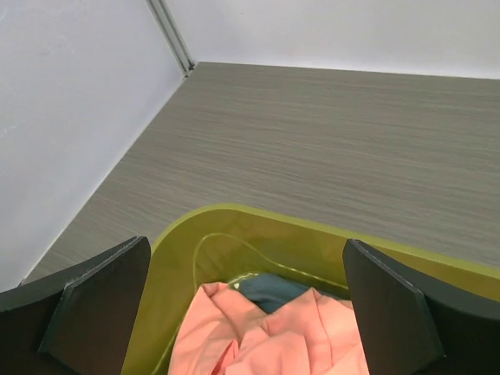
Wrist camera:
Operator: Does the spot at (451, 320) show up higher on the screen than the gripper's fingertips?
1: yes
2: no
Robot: 2
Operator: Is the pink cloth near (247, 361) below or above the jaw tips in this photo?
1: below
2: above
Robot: 1
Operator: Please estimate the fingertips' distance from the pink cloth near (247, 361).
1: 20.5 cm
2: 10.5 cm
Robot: 1
